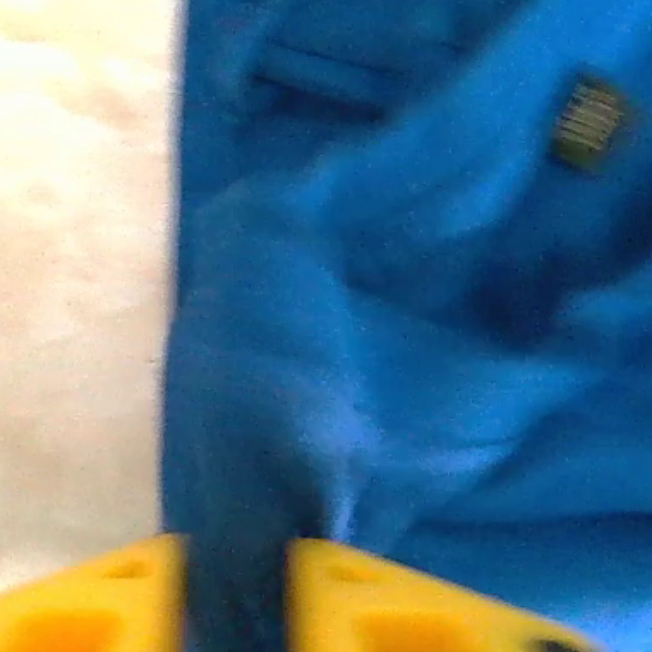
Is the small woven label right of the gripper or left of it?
right
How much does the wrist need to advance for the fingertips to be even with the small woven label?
~3.9 in
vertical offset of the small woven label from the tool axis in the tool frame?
1.8 in up
